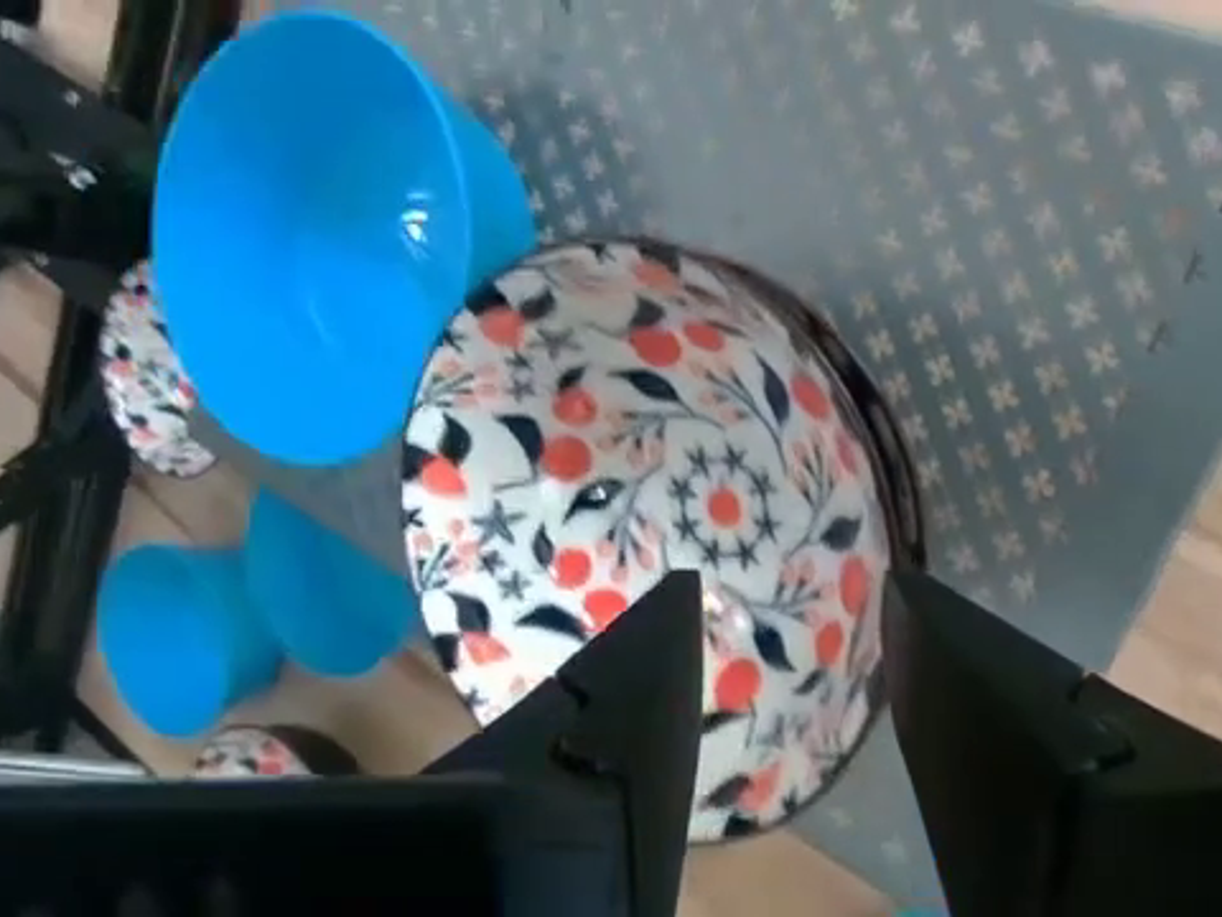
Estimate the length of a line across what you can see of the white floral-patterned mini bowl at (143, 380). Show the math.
Physical size ≈ 11.1 cm
Edges: (114, 297), (178, 475)
Size in pixels = √((178 - 114)² + (475 - 297)²) = 189 px
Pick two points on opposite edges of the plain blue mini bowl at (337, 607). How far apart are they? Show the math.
Physical size ≈ 9.9 cm
Edges: (244, 551), (394, 648)
Size in pixels = √((394 - 244)² + (648 - 551)²) = 179 px
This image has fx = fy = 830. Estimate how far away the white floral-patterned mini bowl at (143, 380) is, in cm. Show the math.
Depth = focal length × physical size / size in pixels = 830 × 11.1 / 189 = 48.7 cm
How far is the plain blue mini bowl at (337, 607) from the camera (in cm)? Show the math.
Depth = focal length × physical size / size in pixels = 830 × 9.9 / 179 = 45.9 cm
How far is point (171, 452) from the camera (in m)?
0.480
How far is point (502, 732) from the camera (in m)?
0.064
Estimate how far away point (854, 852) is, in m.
0.239
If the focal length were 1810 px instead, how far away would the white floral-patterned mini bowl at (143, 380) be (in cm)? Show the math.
Depth = focal length × physical size / size in pixels = 1810 × 11.1 / 189 = 106.3 cm
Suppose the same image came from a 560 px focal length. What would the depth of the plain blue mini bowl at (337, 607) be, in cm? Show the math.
Depth = focal length × physical size / size in pixels = 560 × 9.9 / 179 = 31.0 cm
